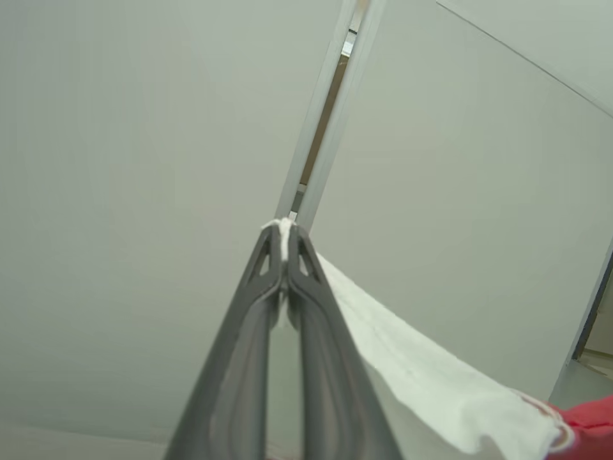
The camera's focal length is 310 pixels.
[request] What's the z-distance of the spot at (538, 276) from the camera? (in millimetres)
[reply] ~926 mm
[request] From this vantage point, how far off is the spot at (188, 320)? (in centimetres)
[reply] ~64.6 cm
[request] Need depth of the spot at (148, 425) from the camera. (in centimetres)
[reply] ~65.4 cm
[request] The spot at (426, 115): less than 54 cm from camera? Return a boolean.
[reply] false
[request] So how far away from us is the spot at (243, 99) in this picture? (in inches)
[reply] ~24.0 in
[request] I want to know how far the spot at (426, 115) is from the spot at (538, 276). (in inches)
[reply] ~22.5 in
